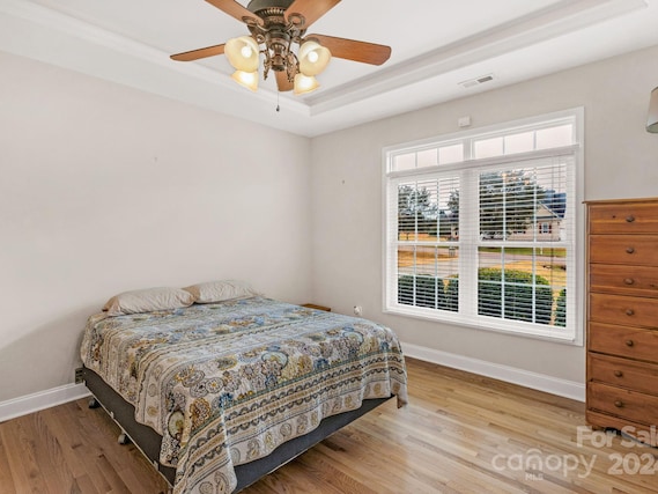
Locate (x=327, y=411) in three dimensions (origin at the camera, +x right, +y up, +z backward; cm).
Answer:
(-1, -97, -215)

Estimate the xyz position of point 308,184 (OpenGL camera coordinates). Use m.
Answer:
(-0.28, 0.84, -4.93)

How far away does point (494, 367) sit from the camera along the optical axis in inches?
133

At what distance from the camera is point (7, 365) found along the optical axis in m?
2.68

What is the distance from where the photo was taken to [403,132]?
399 cm

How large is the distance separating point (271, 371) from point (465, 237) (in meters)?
2.45

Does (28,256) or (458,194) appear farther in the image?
(458,194)

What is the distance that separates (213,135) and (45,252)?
188 centimetres

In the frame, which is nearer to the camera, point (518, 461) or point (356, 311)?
point (518, 461)

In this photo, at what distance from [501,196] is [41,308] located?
396cm

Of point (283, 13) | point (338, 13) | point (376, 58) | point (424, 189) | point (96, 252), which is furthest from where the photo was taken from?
point (424, 189)

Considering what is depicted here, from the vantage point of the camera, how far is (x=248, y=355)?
6.46 ft

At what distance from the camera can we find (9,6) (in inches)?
87.4

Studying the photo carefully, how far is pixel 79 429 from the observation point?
251 centimetres

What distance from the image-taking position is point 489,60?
2.78 m

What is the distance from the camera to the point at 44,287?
284 centimetres

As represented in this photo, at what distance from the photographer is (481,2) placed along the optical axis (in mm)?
2369

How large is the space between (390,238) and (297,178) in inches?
58.7

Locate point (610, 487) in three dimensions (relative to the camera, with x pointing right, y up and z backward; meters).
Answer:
(1.47, -1.26, -1.92)

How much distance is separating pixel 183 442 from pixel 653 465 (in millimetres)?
2567

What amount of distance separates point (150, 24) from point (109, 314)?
85.0 inches

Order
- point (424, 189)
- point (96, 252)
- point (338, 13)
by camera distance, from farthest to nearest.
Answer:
point (424, 189) > point (96, 252) > point (338, 13)

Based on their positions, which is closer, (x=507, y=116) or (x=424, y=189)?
(x=507, y=116)
